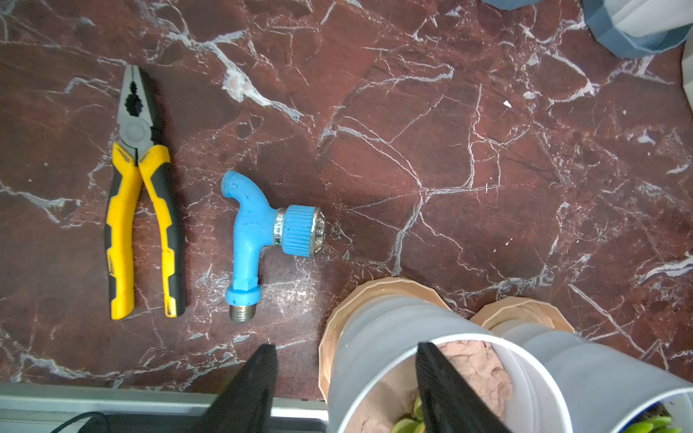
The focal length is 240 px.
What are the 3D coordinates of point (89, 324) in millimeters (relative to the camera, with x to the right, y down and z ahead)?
(-205, 82, 194)

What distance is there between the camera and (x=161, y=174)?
18.0cm

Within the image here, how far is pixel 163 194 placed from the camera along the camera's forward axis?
0.180 metres

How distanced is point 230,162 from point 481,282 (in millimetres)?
263

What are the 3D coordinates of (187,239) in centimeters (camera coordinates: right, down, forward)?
(-13.0, 1.8, 20.0)

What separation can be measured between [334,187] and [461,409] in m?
0.175

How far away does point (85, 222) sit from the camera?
0.613 feet

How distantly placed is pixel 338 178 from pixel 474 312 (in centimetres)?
19.0

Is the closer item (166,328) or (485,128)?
(166,328)

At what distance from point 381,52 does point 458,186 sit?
0.135 metres

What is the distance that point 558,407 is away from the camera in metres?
0.134

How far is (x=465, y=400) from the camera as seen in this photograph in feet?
0.213

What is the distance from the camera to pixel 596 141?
0.260 m

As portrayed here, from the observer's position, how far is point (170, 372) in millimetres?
207

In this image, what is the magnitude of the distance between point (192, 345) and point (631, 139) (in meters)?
0.486

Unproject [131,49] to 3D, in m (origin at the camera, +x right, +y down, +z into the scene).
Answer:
(-0.163, -0.118, 0.184)

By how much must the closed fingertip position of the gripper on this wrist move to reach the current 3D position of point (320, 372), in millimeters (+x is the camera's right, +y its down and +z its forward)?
(-24, 86, 130)

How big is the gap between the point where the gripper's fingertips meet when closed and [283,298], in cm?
13.6

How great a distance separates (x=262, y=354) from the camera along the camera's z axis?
8.5cm

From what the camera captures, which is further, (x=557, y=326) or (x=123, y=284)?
(x=557, y=326)

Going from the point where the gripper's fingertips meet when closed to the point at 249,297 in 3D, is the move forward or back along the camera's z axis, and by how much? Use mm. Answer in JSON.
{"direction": "forward", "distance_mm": 92}

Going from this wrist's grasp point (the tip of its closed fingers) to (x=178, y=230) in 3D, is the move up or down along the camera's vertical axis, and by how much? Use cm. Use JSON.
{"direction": "up", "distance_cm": 4.0}

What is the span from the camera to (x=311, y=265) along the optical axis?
22.0 cm

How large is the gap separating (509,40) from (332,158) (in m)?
0.204
